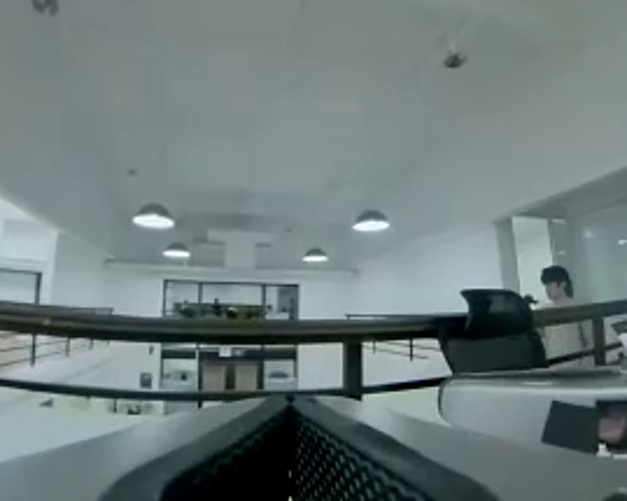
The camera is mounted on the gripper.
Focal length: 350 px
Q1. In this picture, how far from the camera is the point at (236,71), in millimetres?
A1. ~3261 millimetres

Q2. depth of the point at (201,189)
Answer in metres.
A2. ~5.571 metres

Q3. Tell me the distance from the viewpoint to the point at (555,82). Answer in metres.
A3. ~3.050 metres

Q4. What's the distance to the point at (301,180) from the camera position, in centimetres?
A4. ~543.5 centimetres

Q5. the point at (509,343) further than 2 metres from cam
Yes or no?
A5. no

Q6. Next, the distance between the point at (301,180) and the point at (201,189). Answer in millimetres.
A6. ~1679 millimetres

